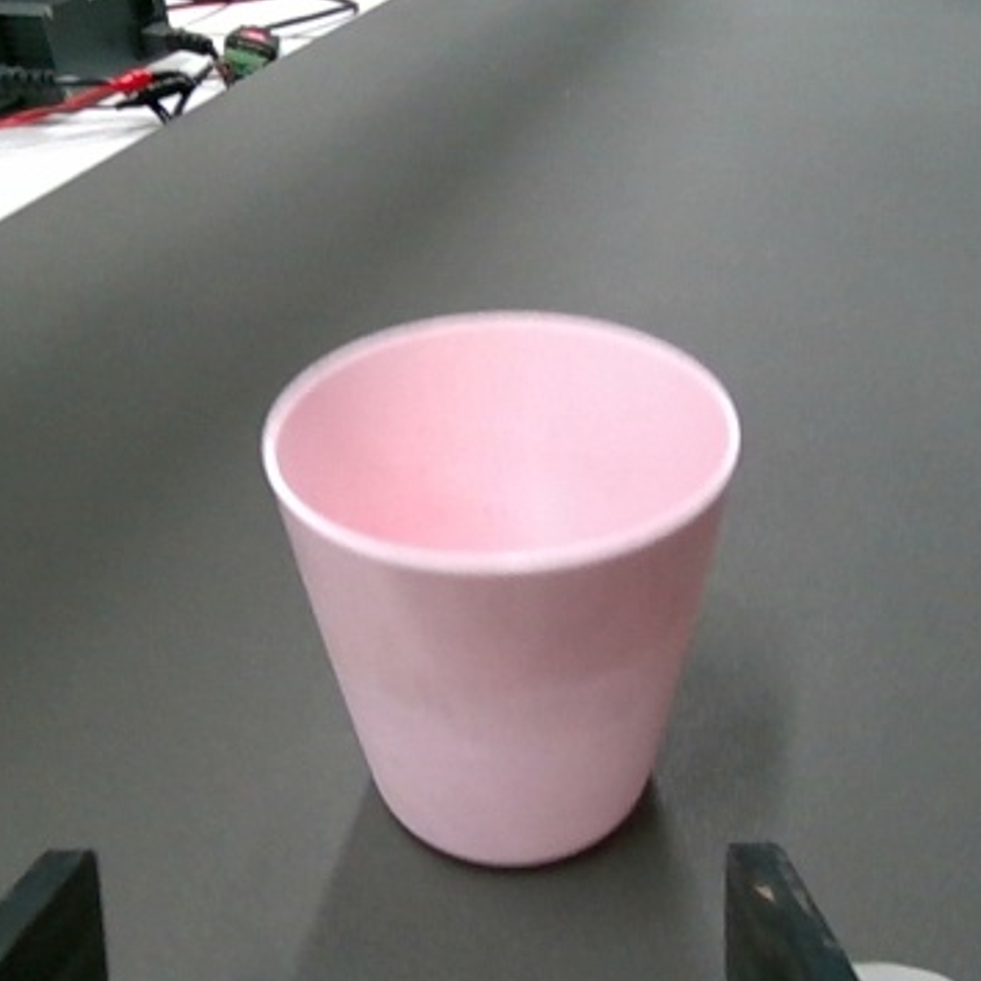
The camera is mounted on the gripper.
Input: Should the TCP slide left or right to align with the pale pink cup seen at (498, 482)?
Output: Should be right.
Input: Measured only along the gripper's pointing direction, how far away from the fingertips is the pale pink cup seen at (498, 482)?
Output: About 5.7cm.
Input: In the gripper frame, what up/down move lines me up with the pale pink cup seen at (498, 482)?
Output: Move 6.4cm up.
